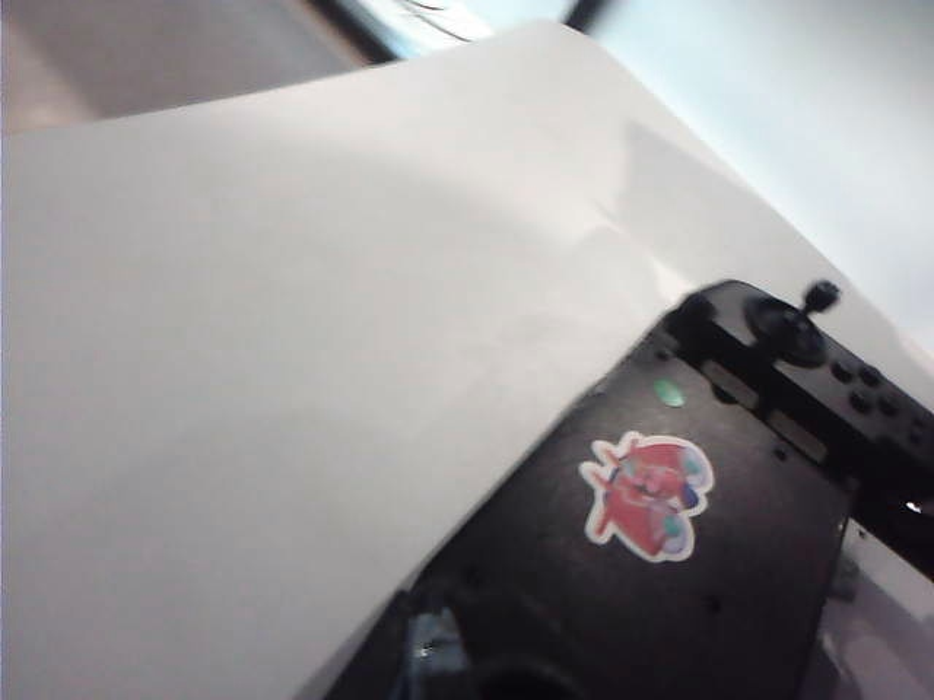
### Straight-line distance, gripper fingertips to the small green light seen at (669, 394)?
~133 mm

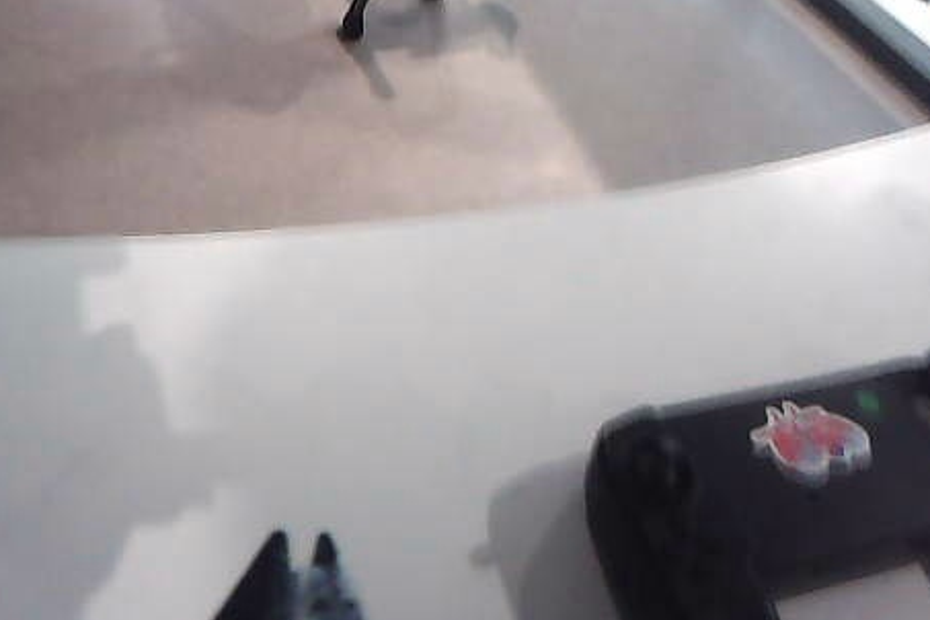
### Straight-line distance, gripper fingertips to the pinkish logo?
~369 mm

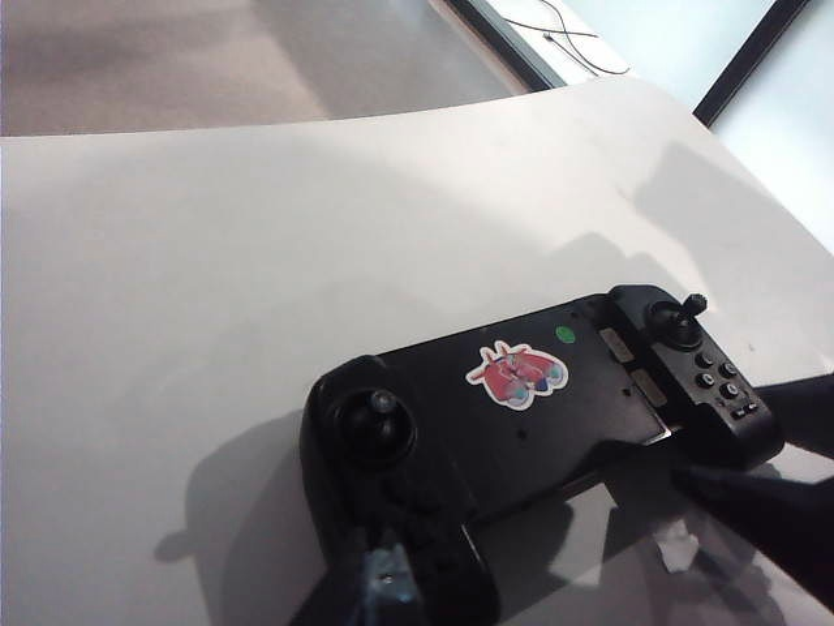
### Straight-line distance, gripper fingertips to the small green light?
~214 mm

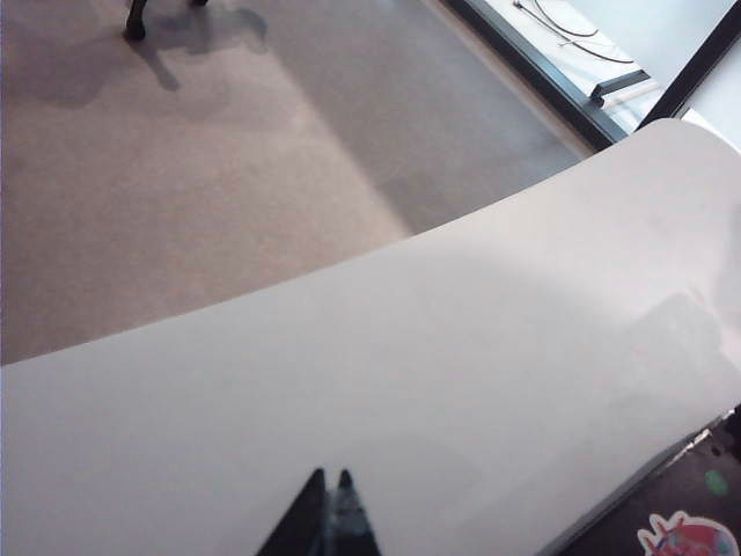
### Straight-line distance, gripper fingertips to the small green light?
~208 mm

